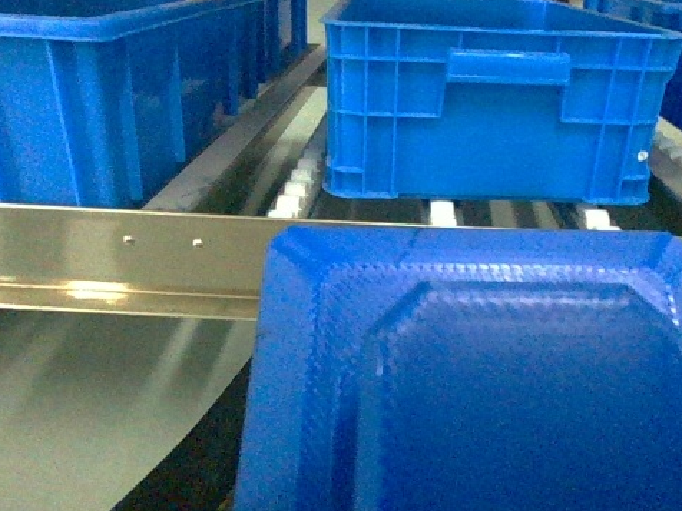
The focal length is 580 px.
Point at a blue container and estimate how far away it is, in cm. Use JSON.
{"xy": [495, 95], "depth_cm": 48.7}
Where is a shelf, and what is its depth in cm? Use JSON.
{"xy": [101, 255], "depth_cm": 45.5}
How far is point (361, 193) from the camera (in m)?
0.520
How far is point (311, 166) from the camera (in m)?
0.599
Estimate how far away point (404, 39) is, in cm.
46.1
